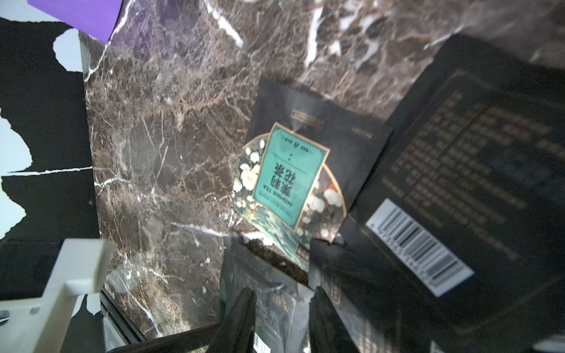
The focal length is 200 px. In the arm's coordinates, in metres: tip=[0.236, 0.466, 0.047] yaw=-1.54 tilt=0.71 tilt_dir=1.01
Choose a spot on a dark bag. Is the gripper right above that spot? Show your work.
Dark bag: at (269, 305)
Spot straight below the gripper: (307, 268)
Gap right in the picture: about -0.028 m
Gap up in the picture: about -0.032 m
Picture right, in the arm's axes = (cos(yaw), sin(yaw)) = (cos(-1.54), sin(-1.54)) = (0.031, -1.000)
Picture up, in the arm's axes = (-sin(yaw), cos(yaw)) = (1.000, 0.031)
Move = gap right * picture right + gap up * picture up = -0.028 * (0.031, -1.000) + (-0.032) * (1.000, 0.031) = (-0.033, 0.027) m
Target = tip + move = (0.236, 0.466) + (-0.033, 0.027) = (0.203, 0.493) m
Length of the move = sqrt((-0.033)^2 + 0.027^2) = 0.043 m
Lined up (within 0.02 m)? 0.043 >= 0.02, so no
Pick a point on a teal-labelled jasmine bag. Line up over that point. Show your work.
Teal-labelled jasmine bag: at (290, 177)
Spot straight below the gripper: (307, 268)
Gap right in the picture: about -0.009 m
Gap up in the picture: about 0.050 m
Picture right, in the arm's axes = (cos(yaw), sin(yaw)) = (cos(-1.54), sin(-1.54)) = (0.031, -1.000)
Picture up, in the arm's axes = (-sin(yaw), cos(yaw)) = (1.000, 0.031)
Move = gap right * picture right + gap up * picture up = -0.009 * (0.031, -1.000) + 0.050 * (1.000, 0.031) = (0.050, 0.011) m
Target = tip + move = (0.236, 0.466) + (0.050, 0.011) = (0.286, 0.477) m
Length of the move = sqrt(0.050^2 + 0.011^2) = 0.051 m
Lined up to begin with (within 0.02 m)? 0.051 >= 0.02, so no
